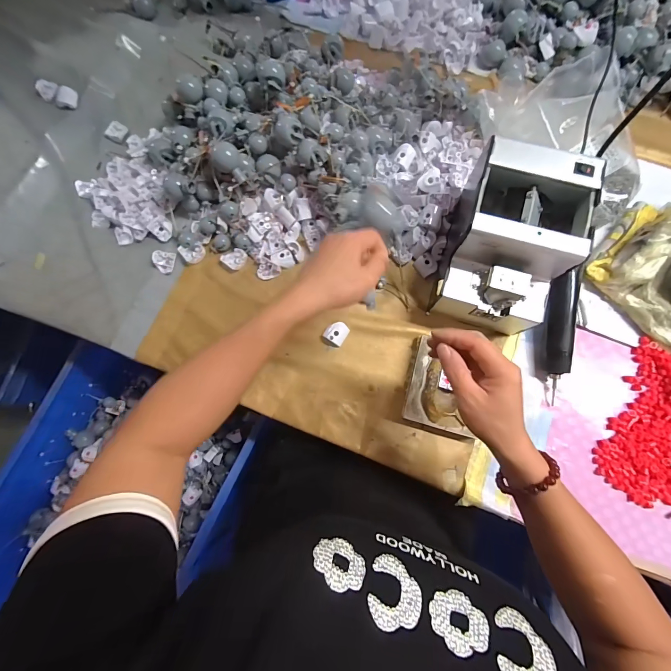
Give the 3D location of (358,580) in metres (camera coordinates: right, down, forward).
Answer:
(0.014, 0.149, 0.198)

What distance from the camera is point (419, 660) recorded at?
17.5cm

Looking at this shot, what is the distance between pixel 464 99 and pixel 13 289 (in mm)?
773

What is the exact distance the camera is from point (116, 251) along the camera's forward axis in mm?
515

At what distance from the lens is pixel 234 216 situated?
1.543 feet

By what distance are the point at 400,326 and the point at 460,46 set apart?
0.523 meters

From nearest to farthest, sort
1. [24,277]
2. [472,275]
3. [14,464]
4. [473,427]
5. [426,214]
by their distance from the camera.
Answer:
[473,427], [472,275], [426,214], [24,277], [14,464]

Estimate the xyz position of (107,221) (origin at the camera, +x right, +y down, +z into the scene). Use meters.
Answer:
(-0.370, -0.185, 0.528)

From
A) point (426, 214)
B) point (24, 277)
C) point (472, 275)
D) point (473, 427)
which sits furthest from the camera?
point (24, 277)

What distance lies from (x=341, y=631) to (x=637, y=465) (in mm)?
461

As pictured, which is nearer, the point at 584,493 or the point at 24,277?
the point at 584,493

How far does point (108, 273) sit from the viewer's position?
511 mm

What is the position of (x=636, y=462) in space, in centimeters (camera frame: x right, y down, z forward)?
(39.1, 16.4, 42.3)

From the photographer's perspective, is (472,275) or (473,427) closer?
(473,427)

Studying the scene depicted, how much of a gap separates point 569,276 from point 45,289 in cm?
78.5

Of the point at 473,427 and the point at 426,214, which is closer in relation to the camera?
the point at 473,427

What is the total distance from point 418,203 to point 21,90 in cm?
77.7

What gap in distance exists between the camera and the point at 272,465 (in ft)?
1.642

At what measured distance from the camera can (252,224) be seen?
486 mm

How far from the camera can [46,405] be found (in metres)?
0.644

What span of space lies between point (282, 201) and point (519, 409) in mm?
414

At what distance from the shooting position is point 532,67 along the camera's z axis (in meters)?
0.572

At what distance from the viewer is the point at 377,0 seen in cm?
60.9
